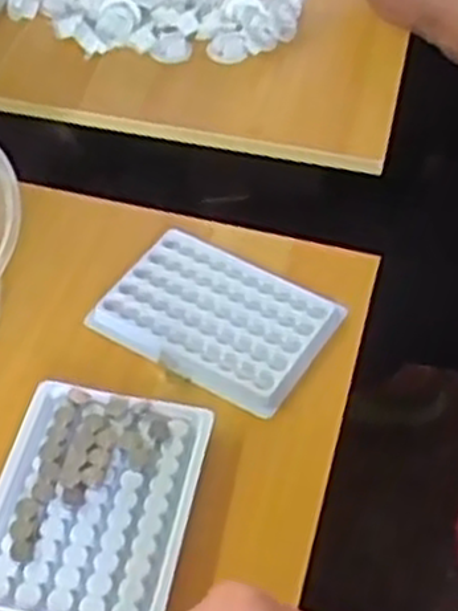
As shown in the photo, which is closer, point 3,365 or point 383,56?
point 3,365

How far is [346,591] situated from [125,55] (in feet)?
2.000

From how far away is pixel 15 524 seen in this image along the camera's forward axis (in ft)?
1.484

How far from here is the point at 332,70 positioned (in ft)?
2.442

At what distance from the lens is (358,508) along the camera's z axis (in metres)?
1.085

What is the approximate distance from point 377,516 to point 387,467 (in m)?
0.069

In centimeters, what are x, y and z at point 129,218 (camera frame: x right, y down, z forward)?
(-6.6, -5.7, 61.8)

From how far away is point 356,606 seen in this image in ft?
3.286

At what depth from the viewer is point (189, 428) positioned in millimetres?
497

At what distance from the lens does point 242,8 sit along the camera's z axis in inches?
29.53

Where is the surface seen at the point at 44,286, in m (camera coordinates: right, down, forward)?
(-0.112, -0.011, 0.568)

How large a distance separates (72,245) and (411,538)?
2.141 ft

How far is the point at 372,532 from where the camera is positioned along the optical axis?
1.070 metres

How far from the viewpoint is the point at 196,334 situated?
0.546 metres

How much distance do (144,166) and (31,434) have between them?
1.307 feet

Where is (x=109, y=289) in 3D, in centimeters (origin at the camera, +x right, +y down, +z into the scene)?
(-7.4, -1.0, 57.9)

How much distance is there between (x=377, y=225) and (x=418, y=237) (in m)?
0.039

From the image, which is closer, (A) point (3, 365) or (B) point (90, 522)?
(B) point (90, 522)

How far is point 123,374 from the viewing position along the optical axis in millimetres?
546

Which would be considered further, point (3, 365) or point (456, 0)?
point (456, 0)

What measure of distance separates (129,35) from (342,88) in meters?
0.170

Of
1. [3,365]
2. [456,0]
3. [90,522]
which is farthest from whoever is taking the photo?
[456,0]

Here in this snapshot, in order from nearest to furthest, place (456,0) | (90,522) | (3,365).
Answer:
(90,522) → (3,365) → (456,0)
